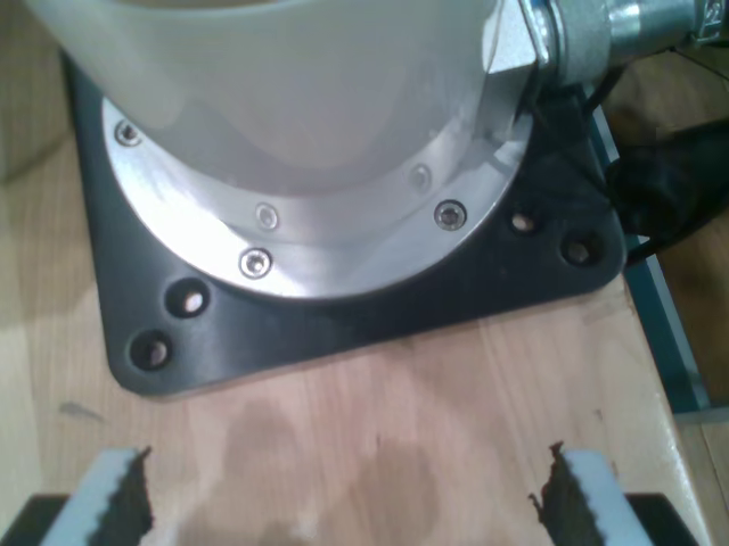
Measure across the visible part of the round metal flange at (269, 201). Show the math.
Physical span ≈ 10.1 cm
Opposite edges: (125, 196), (492, 210)
Apparent span = √((492 - 125)² + (210 - 196)²) = 367 px
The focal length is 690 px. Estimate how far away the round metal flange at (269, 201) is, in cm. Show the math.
Distance = focal length × physical span / apparent span = 690 × 10.1 / 367 = 19.0 cm
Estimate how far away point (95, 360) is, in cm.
19.9
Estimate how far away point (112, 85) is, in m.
0.116
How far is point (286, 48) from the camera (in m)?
0.100
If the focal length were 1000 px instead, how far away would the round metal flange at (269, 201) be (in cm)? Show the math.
Distance = focal length × physical span / apparent span = 1000 × 10.1 / 367 = 27.5 cm
